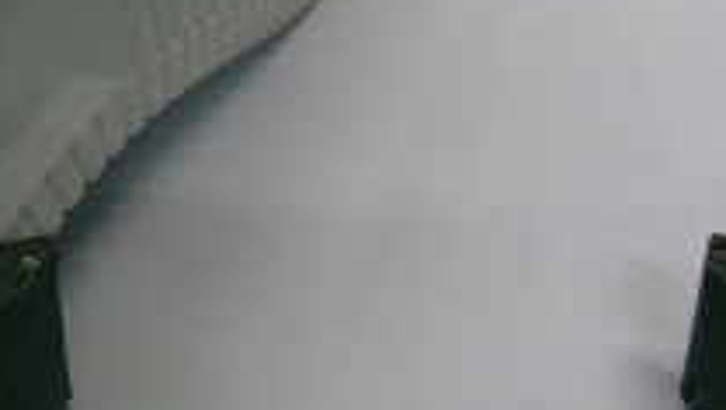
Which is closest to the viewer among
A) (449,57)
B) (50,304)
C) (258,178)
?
(50,304)

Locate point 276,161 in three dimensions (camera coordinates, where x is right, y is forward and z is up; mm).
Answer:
(-15, 130, 7)

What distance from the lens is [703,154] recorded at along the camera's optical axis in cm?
13.6

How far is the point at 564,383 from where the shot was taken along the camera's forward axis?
0.341 feet

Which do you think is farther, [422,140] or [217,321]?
[422,140]

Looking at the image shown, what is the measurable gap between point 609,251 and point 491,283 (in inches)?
0.79

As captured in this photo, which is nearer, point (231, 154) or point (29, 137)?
point (29, 137)

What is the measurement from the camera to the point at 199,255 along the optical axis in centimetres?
11.5

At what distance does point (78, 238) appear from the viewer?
0.382 ft

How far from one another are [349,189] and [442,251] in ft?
0.063

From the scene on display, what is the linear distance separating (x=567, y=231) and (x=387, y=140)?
34 mm

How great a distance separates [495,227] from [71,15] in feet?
0.230

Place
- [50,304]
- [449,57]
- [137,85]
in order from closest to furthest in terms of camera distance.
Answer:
[50,304] < [137,85] < [449,57]

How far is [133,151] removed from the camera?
0.130 meters

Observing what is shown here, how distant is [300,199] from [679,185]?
6.3 cm

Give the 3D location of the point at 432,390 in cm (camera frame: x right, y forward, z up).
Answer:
(0.9, 10.2, -2.5)

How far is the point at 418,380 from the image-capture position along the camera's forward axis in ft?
0.338

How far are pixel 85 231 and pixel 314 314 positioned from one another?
1.57 inches

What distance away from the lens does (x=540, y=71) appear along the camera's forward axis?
0.149 metres

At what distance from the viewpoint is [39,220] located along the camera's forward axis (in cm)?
8.8

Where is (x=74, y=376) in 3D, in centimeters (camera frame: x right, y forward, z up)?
(-3.9, 9.8, -2.3)

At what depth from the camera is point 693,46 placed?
15.7 centimetres
